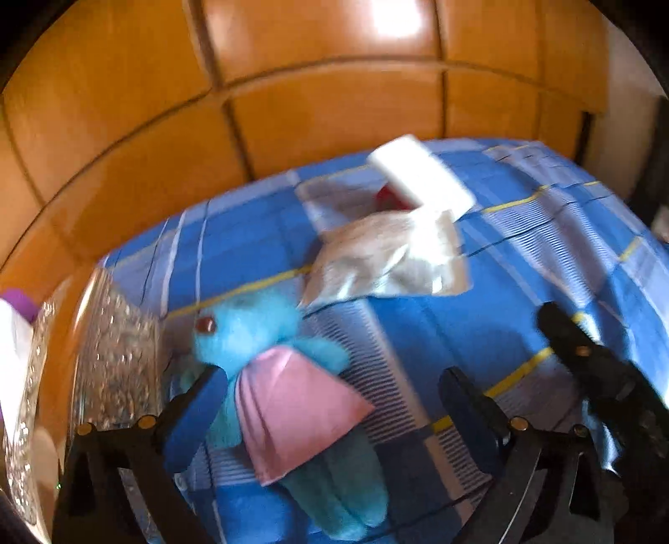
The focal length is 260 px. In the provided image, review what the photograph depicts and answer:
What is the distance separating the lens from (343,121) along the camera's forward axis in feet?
1.129

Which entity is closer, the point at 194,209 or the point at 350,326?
the point at 350,326

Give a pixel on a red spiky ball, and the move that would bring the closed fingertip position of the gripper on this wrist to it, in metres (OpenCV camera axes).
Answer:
(387, 195), offset (0.055, -0.130, 0.107)

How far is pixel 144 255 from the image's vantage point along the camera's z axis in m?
0.285

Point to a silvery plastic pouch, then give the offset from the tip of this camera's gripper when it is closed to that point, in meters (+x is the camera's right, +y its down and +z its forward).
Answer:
(376, 255), offset (0.031, -0.059, 0.042)

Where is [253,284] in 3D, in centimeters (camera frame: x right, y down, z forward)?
(-6.8, -0.6, 21.6)

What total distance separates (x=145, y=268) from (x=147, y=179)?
0.154 meters

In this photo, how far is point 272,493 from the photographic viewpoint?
107mm

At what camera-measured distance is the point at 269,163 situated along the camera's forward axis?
1.181 ft

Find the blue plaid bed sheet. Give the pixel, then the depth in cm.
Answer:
(418, 331), 16.8 cm

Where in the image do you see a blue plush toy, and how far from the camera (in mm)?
(255,335), 140 mm

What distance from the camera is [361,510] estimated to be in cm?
9.3

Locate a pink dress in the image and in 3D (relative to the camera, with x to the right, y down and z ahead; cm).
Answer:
(293, 410), at (-2.0, 6.2, 12.3)

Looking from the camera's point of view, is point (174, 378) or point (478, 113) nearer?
point (174, 378)

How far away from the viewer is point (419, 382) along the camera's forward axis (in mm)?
144

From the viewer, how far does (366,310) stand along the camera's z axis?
185mm

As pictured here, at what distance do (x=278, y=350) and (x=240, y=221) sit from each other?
7.80 inches

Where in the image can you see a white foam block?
(418, 176)

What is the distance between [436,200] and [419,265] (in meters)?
0.081

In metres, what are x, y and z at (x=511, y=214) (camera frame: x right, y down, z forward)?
(0.208, -0.090, 0.236)

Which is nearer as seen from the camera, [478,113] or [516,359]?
[516,359]

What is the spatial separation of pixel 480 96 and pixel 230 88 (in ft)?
1.566

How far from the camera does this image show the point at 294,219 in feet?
0.883
